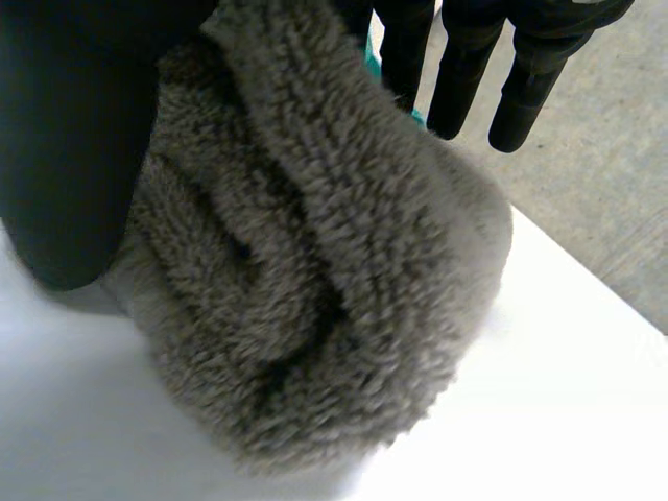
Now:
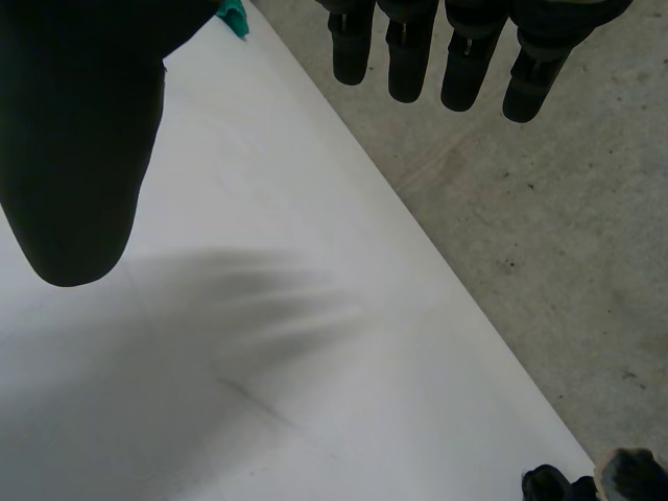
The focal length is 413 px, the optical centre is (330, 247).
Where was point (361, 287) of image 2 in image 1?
out of view
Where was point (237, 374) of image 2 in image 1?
out of view
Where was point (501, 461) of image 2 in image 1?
out of view
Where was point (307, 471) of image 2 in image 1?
out of view
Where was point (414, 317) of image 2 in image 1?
out of view
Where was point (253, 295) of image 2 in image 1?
out of view
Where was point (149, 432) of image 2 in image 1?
out of view
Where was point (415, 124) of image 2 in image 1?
[613, 200]
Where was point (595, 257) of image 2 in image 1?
out of view
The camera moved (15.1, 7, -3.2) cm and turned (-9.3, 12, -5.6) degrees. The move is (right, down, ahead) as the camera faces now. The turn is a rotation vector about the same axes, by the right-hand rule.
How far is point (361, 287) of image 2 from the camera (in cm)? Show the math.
In image 1: out of view, so can't triangulate
Depth ≈ 36.4 cm
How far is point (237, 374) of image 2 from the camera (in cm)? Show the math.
In image 1: out of view, so can't triangulate
Depth ≈ 20.5 cm
